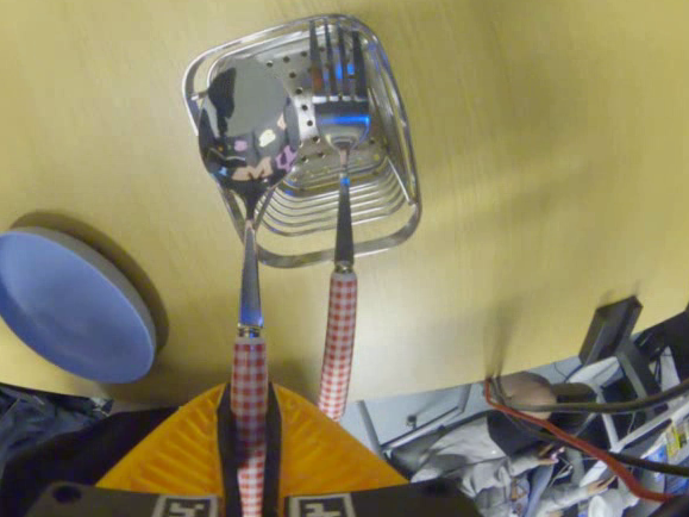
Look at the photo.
[INFO] farther-by pixel (23, 287) vs pixel (555, 131): 53 millimeters
[INFO] depth at pixel (48, 194): 241 millimeters
[INFO] measured depth of pixel (506, 4): 187 millimeters
[INFO] pixel (445, 107) observed depth: 229 millimeters
[INFO] pixel (501, 86) z-depth: 221 millimeters
[INFO] pixel (48, 194) / pixel (506, 4) distance: 378 millimeters
[INFO] pixel (536, 131) distance to camera: 239 millimeters
